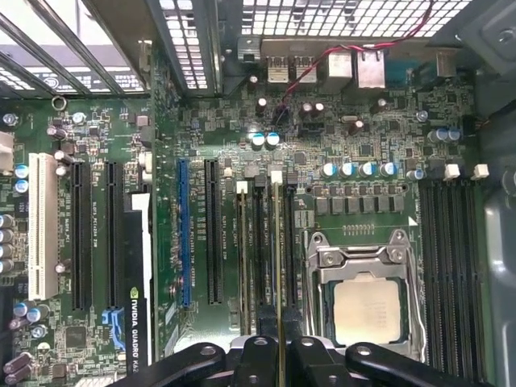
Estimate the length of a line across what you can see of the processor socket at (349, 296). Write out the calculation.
Actual span ≈ 7.5 cm
Endpoints: (305, 298), (418, 294)
Span in pixels = √((418 − 305)² + (298 − 294)²) = 113 px
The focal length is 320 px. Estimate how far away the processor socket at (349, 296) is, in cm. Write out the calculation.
Depth = focal length × actual span / span in pixels = 320 × 7.5 / 113 = 21.2 cm
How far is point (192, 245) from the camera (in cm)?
20.3
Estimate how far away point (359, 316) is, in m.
0.201
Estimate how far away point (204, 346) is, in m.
0.108
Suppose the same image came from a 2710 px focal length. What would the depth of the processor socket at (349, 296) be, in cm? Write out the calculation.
Depth = focal length × actual span / span in pixels = 2710 × 7.5 / 113 = 179.9 cm
